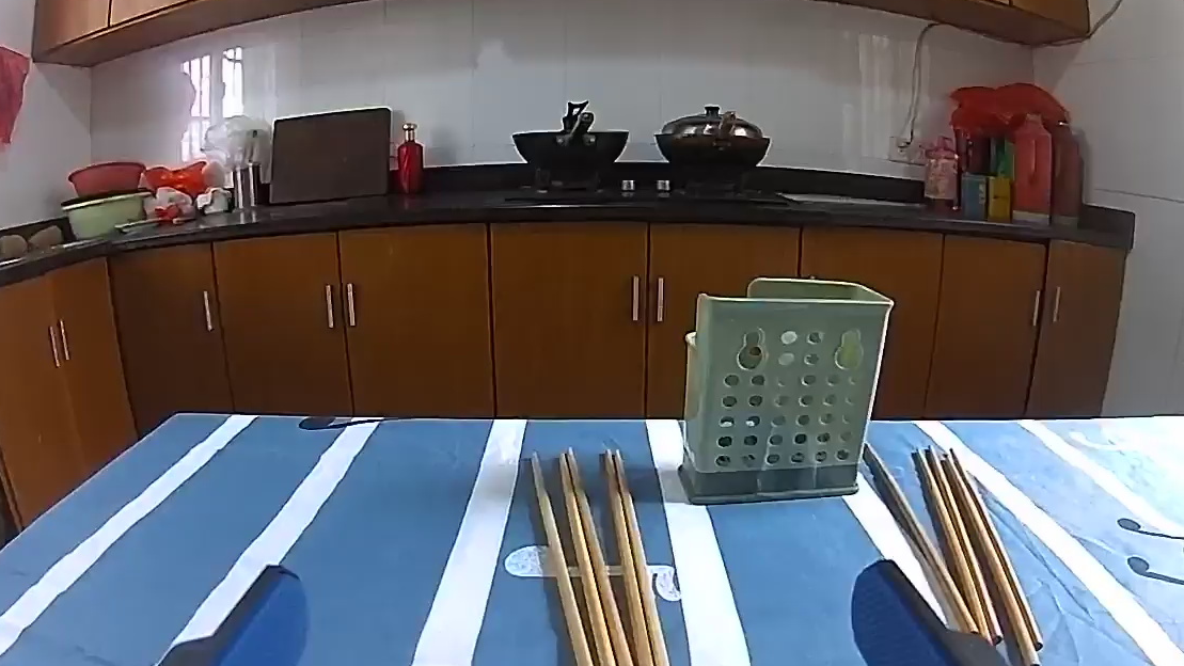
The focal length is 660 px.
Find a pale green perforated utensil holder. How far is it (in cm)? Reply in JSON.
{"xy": [774, 394], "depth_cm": 41.1}
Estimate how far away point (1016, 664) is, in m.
0.256
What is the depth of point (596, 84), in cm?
189.7
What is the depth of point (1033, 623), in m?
0.275
